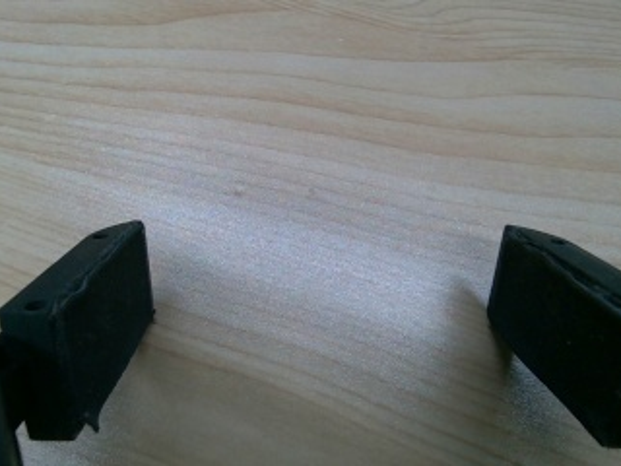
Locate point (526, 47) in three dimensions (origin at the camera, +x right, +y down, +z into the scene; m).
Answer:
(0.074, -0.064, 0.148)

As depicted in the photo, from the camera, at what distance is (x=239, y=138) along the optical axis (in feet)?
0.405

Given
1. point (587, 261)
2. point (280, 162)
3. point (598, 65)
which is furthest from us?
point (598, 65)

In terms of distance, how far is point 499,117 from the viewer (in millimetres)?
133

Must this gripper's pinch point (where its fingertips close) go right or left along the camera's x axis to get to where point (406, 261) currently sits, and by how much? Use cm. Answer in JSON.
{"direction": "right", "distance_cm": 2.2}

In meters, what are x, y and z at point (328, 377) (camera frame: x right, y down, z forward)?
(0.004, 0.032, 0.095)

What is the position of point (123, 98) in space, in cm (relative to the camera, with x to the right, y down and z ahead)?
(-5.9, -4.2, 12.8)

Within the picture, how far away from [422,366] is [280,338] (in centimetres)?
3.3

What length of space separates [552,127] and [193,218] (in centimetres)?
11.1

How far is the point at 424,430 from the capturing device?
91 mm

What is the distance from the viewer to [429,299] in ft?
0.344

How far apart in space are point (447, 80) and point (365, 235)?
65 millimetres

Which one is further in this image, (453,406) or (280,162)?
(280,162)

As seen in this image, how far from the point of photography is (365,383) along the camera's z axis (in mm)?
95

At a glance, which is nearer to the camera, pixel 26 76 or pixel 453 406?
pixel 453 406

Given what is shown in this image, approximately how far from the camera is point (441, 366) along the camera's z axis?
0.321 ft

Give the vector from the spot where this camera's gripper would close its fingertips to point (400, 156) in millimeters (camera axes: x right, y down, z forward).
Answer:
(24, -29, 11)

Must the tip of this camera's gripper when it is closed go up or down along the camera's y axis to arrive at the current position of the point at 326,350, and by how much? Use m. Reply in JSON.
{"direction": "down", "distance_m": 0.021}

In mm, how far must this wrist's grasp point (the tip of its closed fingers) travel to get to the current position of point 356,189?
22

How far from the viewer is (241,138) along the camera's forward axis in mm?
124

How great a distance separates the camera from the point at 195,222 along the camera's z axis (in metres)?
0.110

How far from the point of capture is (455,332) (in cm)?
10.1

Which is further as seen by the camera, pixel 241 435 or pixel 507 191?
pixel 507 191

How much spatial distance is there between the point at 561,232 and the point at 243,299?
0.281ft

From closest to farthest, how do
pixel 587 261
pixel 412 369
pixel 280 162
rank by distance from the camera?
1. pixel 587 261
2. pixel 412 369
3. pixel 280 162

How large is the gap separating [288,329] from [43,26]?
136 mm

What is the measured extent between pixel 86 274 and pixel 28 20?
12.9 centimetres
